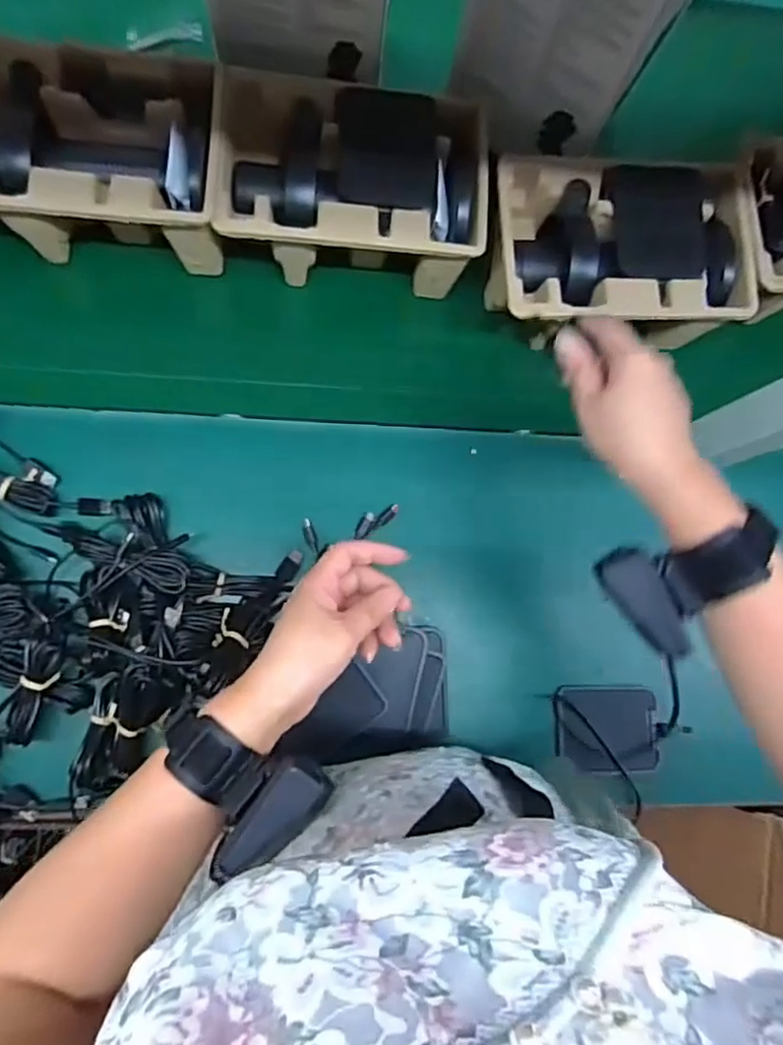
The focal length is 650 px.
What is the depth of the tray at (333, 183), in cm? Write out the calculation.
Edge pixels: (214, 185), (488, 185)
Physical size: about 24.4 cm
Size in the image = 488 - 214 = 274 px
Depth = focal length * physical size / size in the image = 650 * 24.4 / 274 = 57.9 cm
